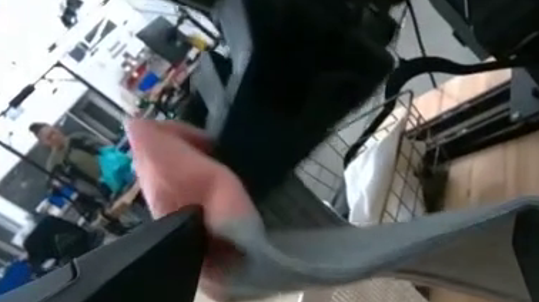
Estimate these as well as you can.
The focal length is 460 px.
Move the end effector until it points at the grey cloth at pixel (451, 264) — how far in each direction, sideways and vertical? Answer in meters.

0.021 right; 0.013 down

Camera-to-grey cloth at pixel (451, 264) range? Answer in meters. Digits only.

0.119

